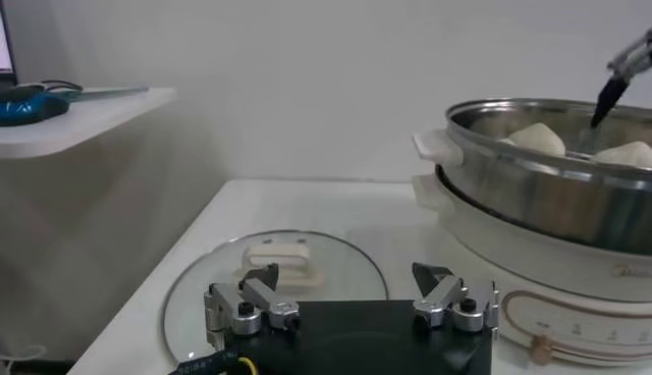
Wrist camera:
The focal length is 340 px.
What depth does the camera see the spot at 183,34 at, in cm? around 64.6 centimeters
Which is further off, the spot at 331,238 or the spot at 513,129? the spot at 331,238
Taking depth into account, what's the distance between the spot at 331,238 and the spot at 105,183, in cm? around 61.3 centimeters
